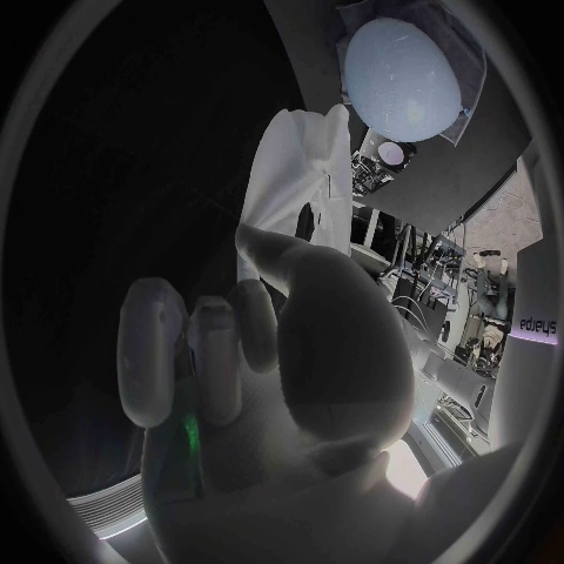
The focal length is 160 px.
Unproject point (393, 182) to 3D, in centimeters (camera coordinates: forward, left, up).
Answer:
(44.9, -42.6, 29.1)

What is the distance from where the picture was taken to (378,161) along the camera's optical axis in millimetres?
406

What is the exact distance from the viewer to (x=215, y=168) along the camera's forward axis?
1.607 ft

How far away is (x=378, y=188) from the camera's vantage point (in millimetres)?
513

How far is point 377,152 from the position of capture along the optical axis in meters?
0.377

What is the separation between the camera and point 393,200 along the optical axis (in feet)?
1.727

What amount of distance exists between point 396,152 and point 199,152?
616 mm

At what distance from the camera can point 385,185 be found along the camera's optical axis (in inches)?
18.94

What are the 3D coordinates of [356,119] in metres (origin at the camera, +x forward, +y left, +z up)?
(0.319, -0.219, 0.360)

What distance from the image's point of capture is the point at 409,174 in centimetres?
36.9

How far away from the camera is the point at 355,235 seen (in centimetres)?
244.5

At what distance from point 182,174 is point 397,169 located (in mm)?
693

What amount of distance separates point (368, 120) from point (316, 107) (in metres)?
0.253

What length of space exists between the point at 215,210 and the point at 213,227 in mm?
52

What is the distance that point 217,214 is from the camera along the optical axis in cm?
57.0

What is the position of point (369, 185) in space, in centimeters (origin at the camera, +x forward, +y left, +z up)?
(52.8, -36.9, 31.0)
